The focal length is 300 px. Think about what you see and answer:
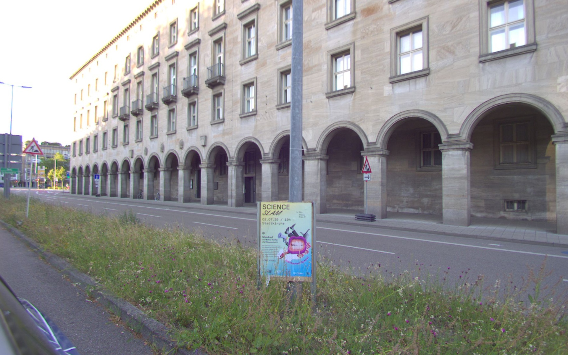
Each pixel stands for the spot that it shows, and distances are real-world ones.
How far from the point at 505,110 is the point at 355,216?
28.1 feet

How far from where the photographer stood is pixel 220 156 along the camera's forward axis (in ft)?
94.3

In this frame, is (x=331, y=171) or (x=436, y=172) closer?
(x=436, y=172)

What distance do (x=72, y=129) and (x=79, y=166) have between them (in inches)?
331

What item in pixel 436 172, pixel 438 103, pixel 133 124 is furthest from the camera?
pixel 133 124

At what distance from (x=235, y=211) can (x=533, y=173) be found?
15540 millimetres

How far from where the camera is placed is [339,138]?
65.4 feet

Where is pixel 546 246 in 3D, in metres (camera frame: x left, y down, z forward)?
(-7.99, 2.04, 8.83)

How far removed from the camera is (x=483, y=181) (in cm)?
1447

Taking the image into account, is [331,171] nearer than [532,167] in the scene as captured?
No

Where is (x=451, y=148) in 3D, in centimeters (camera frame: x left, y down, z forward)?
(-719, -115, 1236)

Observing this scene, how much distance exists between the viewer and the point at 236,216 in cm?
1741

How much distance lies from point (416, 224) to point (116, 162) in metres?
36.3

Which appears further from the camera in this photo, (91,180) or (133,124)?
(91,180)

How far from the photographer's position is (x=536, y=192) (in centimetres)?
1318

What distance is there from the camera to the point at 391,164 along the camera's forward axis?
17.5m

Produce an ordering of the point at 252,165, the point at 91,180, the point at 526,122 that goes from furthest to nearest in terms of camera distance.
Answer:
the point at 91,180
the point at 252,165
the point at 526,122

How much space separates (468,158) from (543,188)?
4.21 m

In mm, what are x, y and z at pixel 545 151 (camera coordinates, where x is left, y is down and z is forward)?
(-11729, -1098, 13011)

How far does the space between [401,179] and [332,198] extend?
4804 millimetres

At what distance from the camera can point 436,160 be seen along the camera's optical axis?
1602 centimetres

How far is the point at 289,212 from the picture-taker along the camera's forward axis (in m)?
18.2

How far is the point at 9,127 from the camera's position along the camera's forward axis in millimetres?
21625
